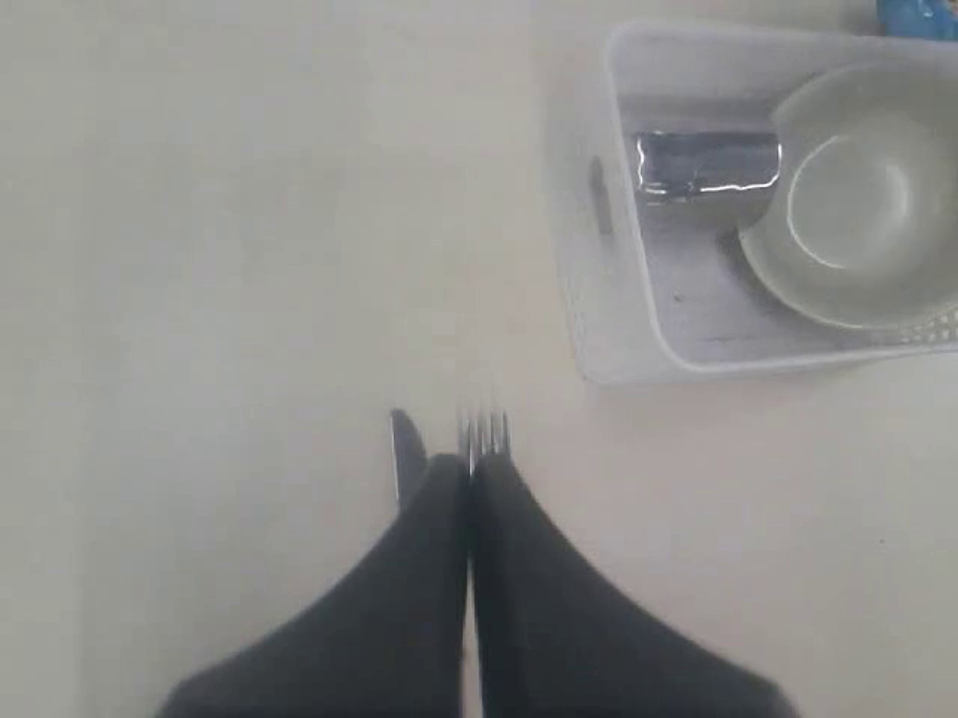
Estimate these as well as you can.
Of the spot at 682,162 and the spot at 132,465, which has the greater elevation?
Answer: spot at 682,162
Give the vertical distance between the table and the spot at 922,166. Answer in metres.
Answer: 0.040
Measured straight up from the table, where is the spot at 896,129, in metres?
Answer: 0.038
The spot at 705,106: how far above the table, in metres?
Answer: 0.032
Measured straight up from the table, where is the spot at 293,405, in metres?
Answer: 0.000
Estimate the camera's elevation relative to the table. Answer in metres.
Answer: 0.325
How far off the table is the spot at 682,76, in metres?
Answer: 0.037
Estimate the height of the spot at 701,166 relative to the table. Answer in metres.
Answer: 0.033
